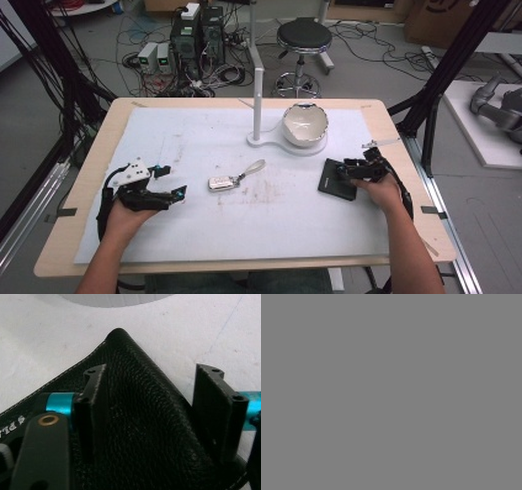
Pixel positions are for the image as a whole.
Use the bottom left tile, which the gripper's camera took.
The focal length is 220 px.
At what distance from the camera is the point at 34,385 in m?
0.136

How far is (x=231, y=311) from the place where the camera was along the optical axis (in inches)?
5.06

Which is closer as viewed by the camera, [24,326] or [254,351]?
[254,351]

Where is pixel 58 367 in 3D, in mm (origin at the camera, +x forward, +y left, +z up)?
(139, 45, 15)

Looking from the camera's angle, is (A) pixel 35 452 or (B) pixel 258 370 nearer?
(A) pixel 35 452

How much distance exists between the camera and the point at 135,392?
9.8 centimetres

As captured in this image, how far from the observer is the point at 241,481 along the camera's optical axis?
0.244 feet

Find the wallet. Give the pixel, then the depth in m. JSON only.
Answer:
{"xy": [138, 375], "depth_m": 0.100}

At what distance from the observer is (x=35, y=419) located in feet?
0.209

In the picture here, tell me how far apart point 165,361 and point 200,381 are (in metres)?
0.038

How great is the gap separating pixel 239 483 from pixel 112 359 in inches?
3.02

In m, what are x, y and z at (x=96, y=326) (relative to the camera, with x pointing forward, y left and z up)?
(0.148, 0.023, 0.044)

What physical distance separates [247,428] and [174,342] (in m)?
0.070

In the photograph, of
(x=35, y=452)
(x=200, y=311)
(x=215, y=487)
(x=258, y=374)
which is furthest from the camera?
(x=200, y=311)

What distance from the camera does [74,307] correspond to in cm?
16.3

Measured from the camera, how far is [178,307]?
14.0cm

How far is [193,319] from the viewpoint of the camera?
132 mm
